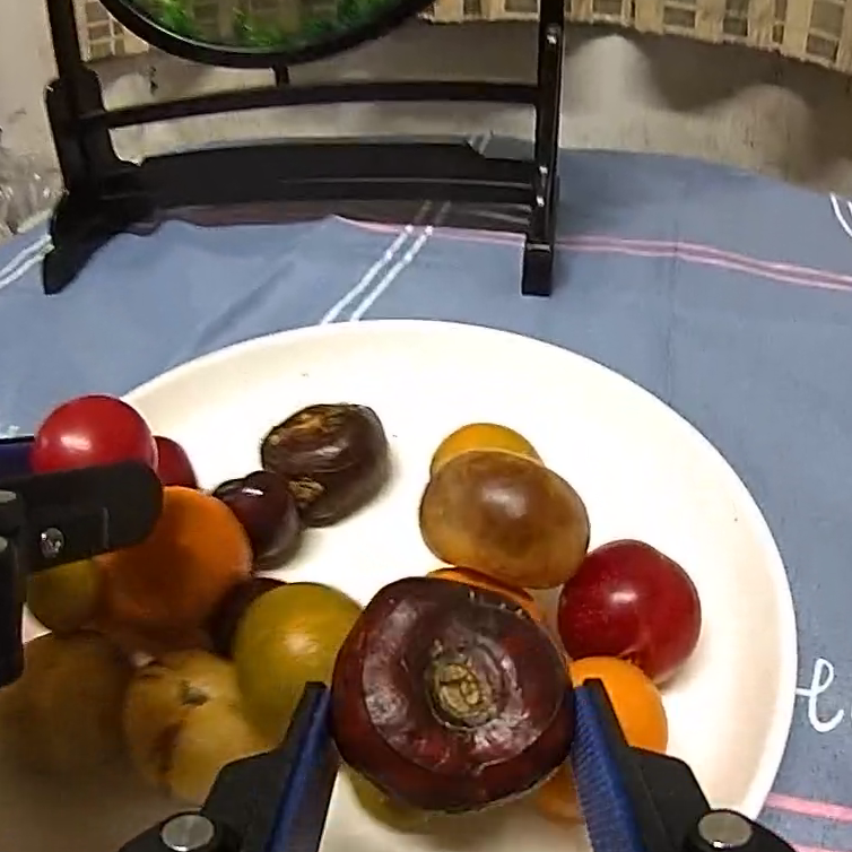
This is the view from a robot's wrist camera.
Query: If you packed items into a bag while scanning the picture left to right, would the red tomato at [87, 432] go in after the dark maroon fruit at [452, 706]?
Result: No.
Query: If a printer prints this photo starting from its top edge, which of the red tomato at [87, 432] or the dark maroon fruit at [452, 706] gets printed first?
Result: The red tomato.
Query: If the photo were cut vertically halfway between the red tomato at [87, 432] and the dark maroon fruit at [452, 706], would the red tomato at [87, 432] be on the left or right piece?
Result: Left.
